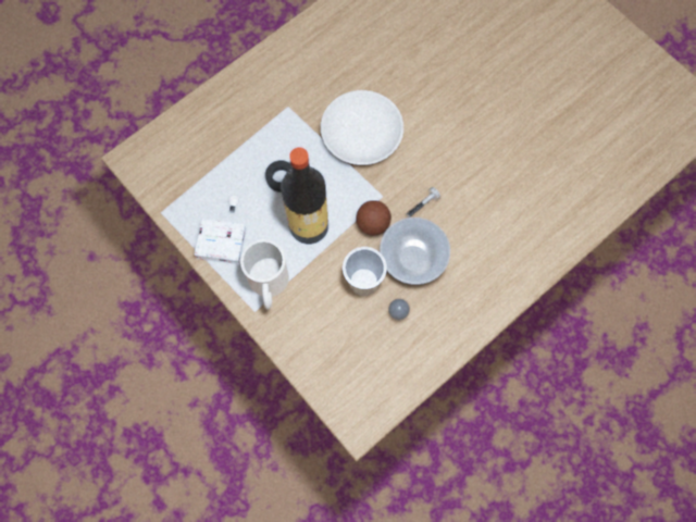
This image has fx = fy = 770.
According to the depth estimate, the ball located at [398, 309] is 1.38 m from the camera.
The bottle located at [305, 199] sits 1.27 m from the camera.
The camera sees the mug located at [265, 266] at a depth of 1.44 m.
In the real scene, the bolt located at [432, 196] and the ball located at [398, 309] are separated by 0.24 m, point to point.
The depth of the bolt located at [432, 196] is 1.46 m.
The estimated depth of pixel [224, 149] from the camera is 1.52 m.
